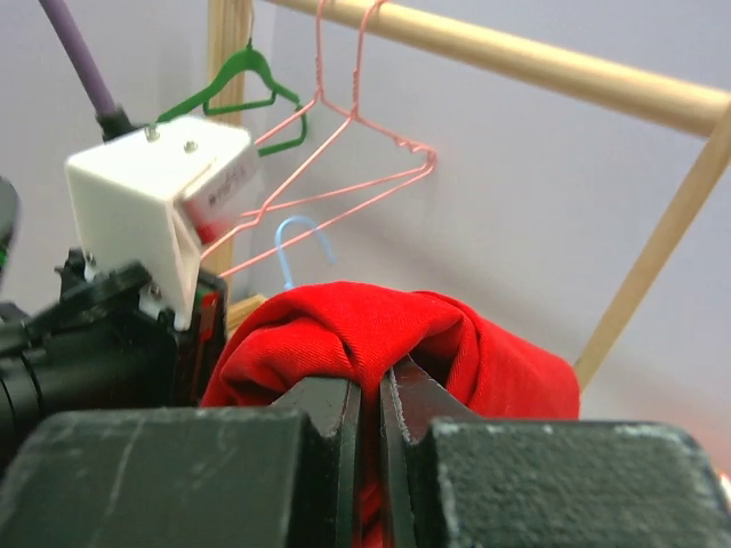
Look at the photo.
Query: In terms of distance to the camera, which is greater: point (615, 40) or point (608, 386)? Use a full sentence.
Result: Seen from the camera, of point (615, 40) and point (608, 386) the further one is point (608, 386).
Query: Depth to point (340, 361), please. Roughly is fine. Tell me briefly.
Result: Along the camera's viewing axis, point (340, 361) is 0.09 m out.
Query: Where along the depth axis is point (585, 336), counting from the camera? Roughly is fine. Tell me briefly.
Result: Along the camera's viewing axis, point (585, 336) is 0.59 m out.
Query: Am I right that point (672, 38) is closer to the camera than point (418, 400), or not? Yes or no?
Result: No
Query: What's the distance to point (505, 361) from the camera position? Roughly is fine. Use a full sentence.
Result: From the look of it, point (505, 361) is 0.13 m from the camera.
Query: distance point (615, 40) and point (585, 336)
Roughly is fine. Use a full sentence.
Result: The segment joining point (615, 40) and point (585, 336) has a length of 0.35 m.
